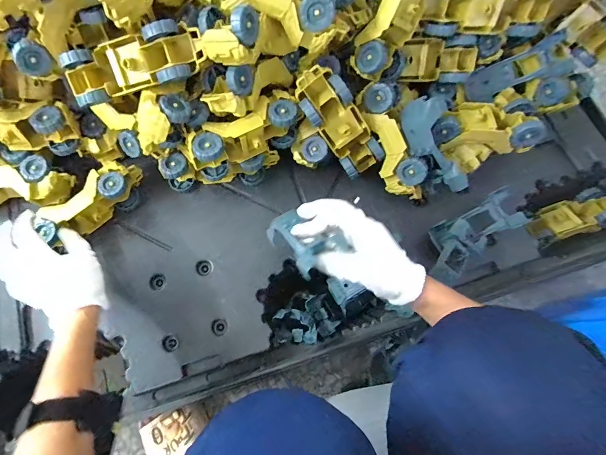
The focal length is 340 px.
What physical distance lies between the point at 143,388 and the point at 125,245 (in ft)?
0.671

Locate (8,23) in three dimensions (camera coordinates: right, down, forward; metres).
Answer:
(-0.351, -0.243, 0.368)

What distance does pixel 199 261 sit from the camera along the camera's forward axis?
0.498m

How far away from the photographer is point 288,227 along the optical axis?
0.406 metres

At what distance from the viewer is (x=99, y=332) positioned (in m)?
0.449

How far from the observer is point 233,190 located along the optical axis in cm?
53.1

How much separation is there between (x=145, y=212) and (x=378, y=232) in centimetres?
35.2

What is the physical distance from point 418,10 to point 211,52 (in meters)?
0.268

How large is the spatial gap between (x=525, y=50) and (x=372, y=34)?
0.753 feet

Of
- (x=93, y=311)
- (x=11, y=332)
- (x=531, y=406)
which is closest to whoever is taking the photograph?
(x=531, y=406)

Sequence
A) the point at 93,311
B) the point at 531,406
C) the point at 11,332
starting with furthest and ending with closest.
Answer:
the point at 11,332, the point at 93,311, the point at 531,406

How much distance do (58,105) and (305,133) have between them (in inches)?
13.70

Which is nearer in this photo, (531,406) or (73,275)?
(531,406)

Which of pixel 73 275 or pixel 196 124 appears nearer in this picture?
pixel 73 275

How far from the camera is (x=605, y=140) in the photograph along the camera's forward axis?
0.571 metres

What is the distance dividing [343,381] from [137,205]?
0.443 meters

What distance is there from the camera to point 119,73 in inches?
15.22

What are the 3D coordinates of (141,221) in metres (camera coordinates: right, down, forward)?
(-0.252, -0.010, 0.504)

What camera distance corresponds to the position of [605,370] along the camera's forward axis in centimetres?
25.0

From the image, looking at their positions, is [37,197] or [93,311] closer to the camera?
[93,311]

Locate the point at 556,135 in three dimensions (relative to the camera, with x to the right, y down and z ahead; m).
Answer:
(0.384, -0.141, 0.572)

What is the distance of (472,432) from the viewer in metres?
0.296

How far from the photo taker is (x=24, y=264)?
0.360 metres
